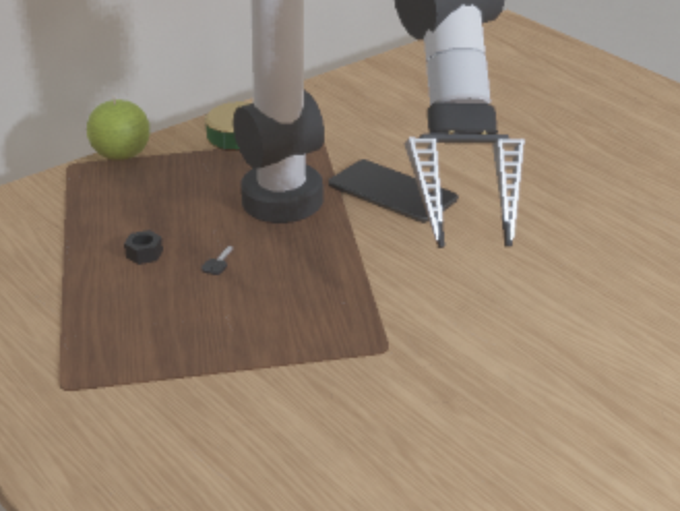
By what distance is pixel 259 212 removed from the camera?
1547 millimetres

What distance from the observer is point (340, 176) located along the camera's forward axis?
1627mm

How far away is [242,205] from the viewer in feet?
5.173

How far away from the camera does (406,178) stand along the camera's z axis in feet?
5.310

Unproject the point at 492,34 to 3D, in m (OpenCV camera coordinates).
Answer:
(0.241, -0.348, 2.015)

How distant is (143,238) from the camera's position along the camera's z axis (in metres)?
1.504

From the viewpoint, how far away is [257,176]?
5.177 ft

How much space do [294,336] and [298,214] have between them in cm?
22.9

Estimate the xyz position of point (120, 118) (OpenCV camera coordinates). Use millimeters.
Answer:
(-282, -176, 1647)

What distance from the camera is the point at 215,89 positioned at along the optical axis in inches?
79.52

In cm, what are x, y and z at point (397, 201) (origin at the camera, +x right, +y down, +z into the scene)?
(7.1, -6.6, 157.2)

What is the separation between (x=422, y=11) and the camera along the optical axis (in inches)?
49.55

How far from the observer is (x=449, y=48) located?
1.241 meters
